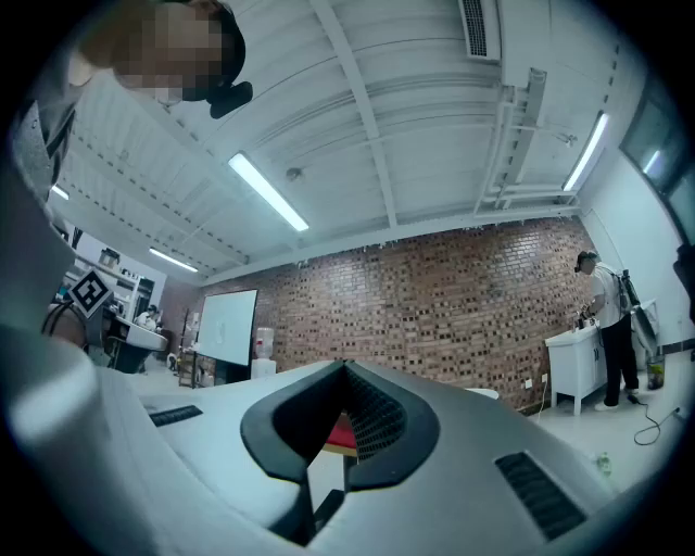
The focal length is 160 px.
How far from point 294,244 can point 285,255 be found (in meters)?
0.362

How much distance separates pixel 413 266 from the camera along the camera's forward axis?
2.629m

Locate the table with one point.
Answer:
(339,434)

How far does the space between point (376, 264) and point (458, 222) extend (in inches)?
69.53

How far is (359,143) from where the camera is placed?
1.619 meters

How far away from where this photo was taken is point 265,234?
3487 mm

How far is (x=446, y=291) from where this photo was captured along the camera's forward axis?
2294mm

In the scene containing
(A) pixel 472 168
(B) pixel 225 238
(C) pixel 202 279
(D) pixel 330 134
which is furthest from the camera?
(C) pixel 202 279

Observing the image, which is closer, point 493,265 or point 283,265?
point 493,265

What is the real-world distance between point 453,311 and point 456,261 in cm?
84.0

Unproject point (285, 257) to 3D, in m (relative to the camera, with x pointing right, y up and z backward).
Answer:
(-1.459, 0.413, -3.672)

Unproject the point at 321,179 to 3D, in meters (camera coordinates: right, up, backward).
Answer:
(-0.406, 1.518, -2.363)

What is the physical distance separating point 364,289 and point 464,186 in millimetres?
2615

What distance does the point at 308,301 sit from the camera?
3022mm

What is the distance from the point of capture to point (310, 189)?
2.513 meters

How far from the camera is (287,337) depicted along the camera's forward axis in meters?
2.875

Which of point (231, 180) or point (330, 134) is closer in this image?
point (330, 134)

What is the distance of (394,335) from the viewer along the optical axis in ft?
7.605
